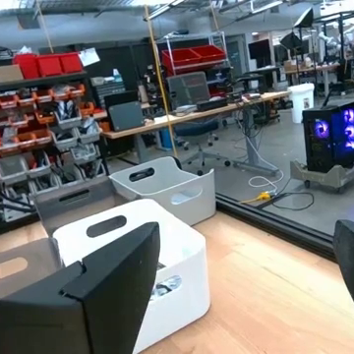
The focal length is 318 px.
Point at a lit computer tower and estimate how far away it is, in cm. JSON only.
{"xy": [339, 133], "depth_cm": 250.0}
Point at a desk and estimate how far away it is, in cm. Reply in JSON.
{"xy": [223, 108], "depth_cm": 268.5}
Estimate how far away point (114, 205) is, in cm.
63.6
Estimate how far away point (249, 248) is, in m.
0.460
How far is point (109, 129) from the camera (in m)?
2.308
